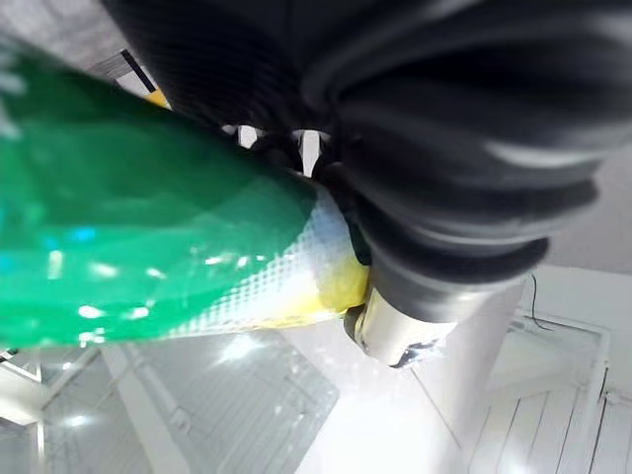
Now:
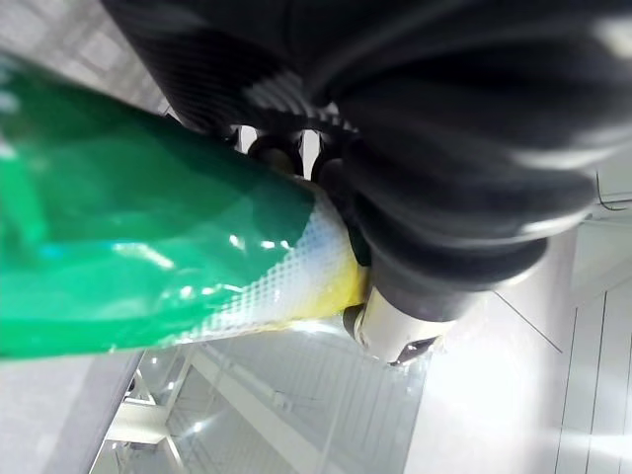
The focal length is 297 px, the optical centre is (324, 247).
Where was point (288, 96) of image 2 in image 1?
moved
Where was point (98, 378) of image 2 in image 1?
out of view
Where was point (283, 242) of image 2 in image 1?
moved
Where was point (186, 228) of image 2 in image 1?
moved
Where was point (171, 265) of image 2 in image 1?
moved
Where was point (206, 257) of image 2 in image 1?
moved
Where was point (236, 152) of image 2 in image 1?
on the gripper
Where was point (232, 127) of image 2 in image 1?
on the gripper
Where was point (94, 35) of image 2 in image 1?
out of view
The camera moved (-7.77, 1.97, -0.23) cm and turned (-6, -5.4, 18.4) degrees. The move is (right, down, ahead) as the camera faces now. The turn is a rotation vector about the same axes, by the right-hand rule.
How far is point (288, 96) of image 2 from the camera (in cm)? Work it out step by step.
Match in image 1: it moved, so can't triangulate
Estimated depth ≈ 7.7 cm
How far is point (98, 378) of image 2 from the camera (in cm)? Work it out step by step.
Match in image 1: out of view, so can't triangulate
Estimated depth ≈ 33.2 cm
